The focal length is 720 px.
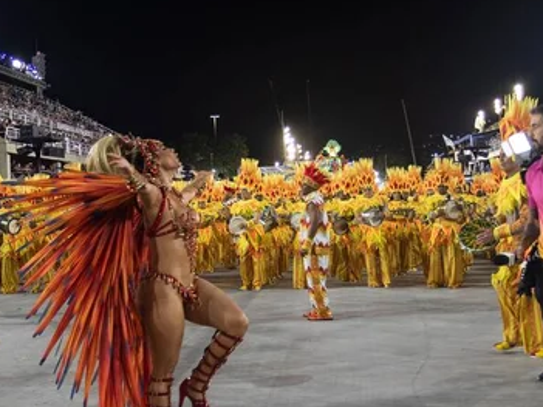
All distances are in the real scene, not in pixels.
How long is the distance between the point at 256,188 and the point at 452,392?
36.2ft

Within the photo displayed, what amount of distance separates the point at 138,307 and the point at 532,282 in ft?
8.50

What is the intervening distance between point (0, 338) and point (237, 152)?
5259 cm

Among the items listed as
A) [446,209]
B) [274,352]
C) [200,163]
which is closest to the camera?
[274,352]

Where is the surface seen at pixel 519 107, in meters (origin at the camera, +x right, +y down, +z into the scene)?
(2.21, -0.86, 6.48)

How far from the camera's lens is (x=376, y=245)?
12.7 m

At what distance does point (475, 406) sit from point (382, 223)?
812cm

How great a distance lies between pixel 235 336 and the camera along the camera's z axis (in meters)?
4.28

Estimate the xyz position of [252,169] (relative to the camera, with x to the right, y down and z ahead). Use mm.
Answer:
(-430, -781, 16475)

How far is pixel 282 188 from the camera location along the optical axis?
1662cm

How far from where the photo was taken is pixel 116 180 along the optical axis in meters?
3.96

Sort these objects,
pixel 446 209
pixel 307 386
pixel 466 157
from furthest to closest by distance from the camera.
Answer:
pixel 466 157 > pixel 446 209 > pixel 307 386

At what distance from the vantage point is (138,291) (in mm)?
4094

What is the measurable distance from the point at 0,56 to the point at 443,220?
2335 inches

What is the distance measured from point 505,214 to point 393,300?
15.2 ft

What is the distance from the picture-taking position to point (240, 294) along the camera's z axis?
12139 mm

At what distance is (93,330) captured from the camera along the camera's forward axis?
3959 mm

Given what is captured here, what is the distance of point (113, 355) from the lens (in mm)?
3965

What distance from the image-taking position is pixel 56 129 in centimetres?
4513

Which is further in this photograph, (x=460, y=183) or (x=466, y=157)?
(x=466, y=157)

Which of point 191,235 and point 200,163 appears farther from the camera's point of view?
point 200,163

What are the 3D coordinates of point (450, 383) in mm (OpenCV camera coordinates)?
(1409, 1411, 5707)

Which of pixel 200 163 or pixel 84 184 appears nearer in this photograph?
pixel 84 184
